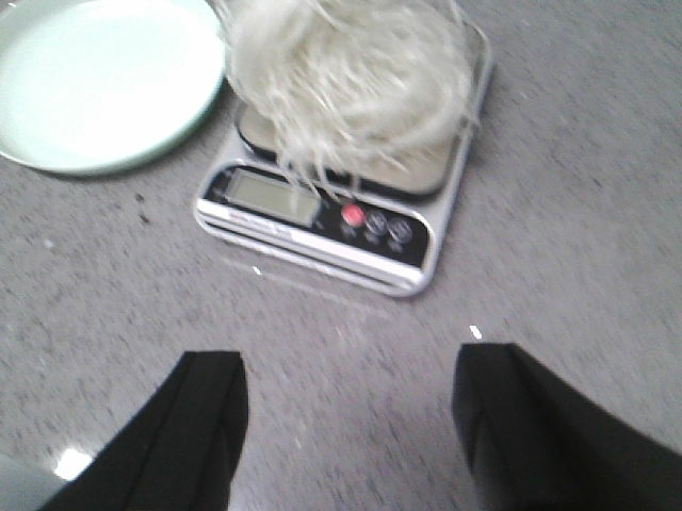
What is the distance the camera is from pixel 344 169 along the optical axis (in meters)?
0.311

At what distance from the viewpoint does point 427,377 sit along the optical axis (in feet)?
0.964

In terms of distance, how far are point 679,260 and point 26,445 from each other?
1.279 feet

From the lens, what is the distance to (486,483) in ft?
0.291

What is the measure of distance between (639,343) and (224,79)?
1.057 ft

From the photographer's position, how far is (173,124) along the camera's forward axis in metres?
0.355

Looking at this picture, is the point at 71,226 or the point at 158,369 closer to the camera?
the point at 158,369

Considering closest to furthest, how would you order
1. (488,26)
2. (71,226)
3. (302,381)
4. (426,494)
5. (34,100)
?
(426,494)
(302,381)
(71,226)
(34,100)
(488,26)

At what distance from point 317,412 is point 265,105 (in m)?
0.176

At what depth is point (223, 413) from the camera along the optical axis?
9.1cm

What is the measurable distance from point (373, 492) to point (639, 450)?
22.1 cm

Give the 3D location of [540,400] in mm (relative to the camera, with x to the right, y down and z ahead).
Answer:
(34, 27, 89)

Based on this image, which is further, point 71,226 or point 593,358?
point 71,226

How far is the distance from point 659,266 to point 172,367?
29.6 cm

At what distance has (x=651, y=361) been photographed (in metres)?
0.297

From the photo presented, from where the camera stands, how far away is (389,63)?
0.930 feet

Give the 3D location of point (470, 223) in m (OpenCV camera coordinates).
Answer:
(0.085, -0.013, 0.336)

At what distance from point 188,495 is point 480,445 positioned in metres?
0.050

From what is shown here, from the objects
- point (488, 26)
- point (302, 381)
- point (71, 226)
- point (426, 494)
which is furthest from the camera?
point (488, 26)

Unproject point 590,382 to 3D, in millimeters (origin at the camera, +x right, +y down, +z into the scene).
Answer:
(140, 77, 292)

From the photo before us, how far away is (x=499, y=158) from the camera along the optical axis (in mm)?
358

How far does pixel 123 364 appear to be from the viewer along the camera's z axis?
29.9 centimetres

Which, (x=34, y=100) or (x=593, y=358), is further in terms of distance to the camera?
(x=34, y=100)
